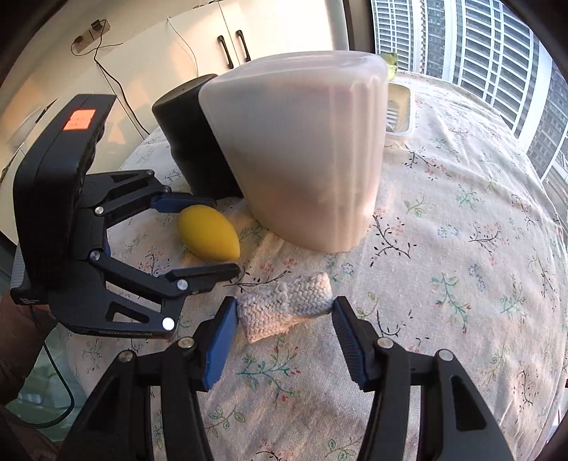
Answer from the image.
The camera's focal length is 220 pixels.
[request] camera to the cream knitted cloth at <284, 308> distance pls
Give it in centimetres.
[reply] 11.2
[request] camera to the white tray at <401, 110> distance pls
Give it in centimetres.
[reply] 25.3
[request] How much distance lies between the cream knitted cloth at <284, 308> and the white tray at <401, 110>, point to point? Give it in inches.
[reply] 13.2
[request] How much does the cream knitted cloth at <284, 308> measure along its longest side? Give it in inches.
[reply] 2.1
